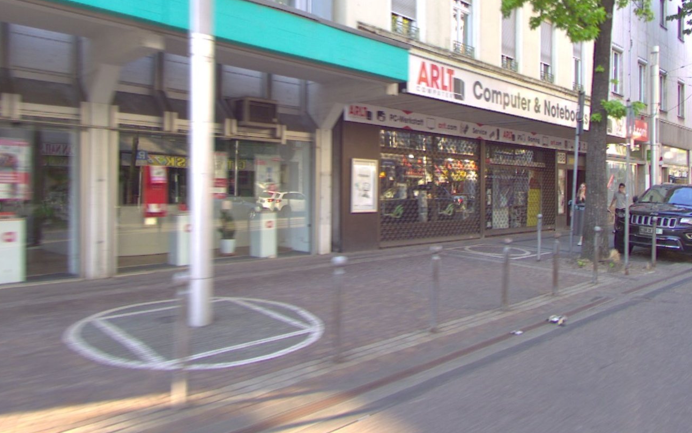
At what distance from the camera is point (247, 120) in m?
9.71

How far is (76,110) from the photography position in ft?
26.1

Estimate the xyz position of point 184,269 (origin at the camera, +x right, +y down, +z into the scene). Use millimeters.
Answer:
(-2709, 846, 8892)

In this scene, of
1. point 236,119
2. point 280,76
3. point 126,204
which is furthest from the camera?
point 126,204

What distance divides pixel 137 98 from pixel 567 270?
8.17 meters

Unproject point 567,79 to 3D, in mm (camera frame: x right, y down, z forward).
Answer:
(8148, -4868, 19463)

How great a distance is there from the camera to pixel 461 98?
37.4 feet

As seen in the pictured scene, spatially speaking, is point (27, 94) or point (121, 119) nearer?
point (27, 94)

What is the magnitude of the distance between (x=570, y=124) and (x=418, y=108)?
5.64m

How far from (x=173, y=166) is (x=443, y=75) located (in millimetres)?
8823

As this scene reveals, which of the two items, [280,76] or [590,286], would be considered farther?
[280,76]

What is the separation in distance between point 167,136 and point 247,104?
17.7ft

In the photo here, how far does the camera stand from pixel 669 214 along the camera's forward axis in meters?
12.1

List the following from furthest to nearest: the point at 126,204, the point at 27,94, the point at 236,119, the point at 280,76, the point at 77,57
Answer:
the point at 126,204 → the point at 280,76 → the point at 236,119 → the point at 77,57 → the point at 27,94

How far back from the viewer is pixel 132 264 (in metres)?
9.38

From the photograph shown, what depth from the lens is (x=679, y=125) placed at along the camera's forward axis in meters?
28.9

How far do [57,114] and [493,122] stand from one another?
11699 millimetres

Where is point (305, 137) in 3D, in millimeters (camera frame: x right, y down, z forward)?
(-857, -1595, 11110)

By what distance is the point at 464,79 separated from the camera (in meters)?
11.4

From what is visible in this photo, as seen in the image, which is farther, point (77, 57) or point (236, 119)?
point (236, 119)

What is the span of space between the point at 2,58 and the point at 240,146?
6.90 meters

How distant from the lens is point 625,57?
23.2m

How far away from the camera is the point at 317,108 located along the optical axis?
36.9 ft
